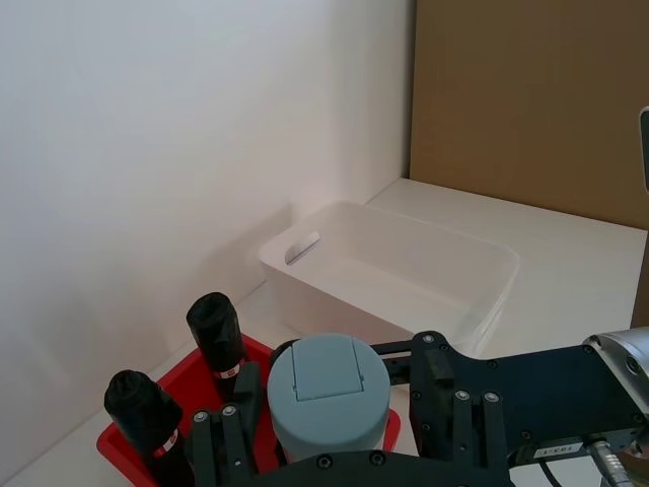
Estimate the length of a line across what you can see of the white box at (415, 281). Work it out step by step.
True size ≈ 31.4 cm
Endpoints: (260, 257), (506, 296)
Size in pixels = √((506 - 260)² + (296 - 257)²) = 249 px
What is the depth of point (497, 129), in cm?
79.2
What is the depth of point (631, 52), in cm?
62.8
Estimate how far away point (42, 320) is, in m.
0.404
